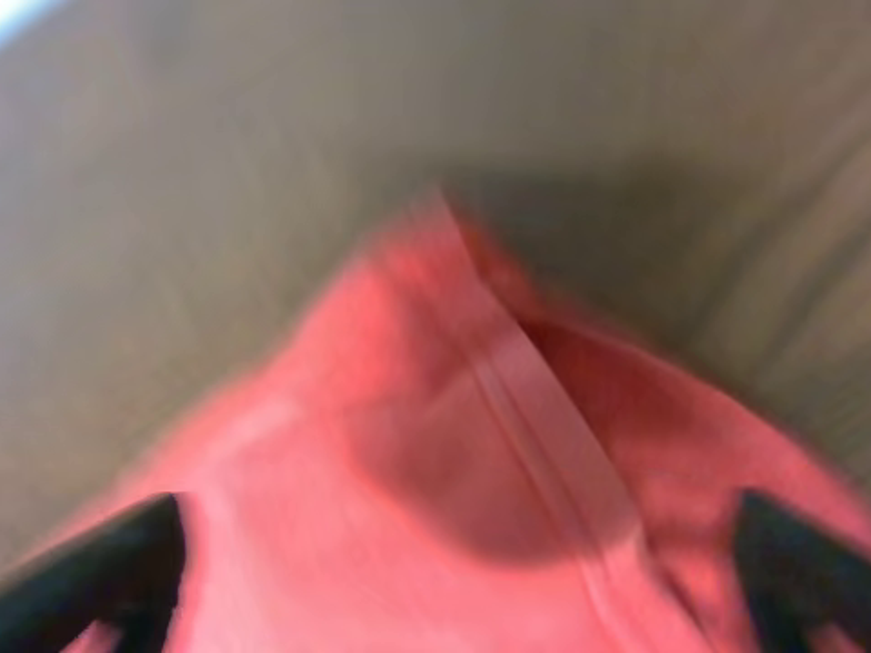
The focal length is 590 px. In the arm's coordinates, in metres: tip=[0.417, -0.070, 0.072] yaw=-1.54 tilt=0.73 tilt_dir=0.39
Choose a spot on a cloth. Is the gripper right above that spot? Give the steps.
Cloth: at (461, 481)
Where the gripper would land: (533, 512)
Gap right in the image ≈ -0.021 m
Gap up in the image ≈ 0.008 m
Image right, in the arm's axes = (cos(yaw), sin(yaw)) = (cos(-1.54), sin(-1.54)) = (0.031, -1.000)
Image up, in the arm's axes = (-sin(yaw), cos(yaw)) = (1.000, 0.031)
Move = gap right × image right + gap up × image up = -0.021 × (0.031, -1.000) + 0.008 × (1.000, 0.031) = (0.007, 0.021) m
New position = tip + move = (0.417, -0.070) + (0.007, 0.021) = (0.424, -0.049) m
Distance to move = √(0.007² + 0.021²) = 0.022 m
Lined up (within 0.02 m)? 0.022 ≥ 0.02, so no
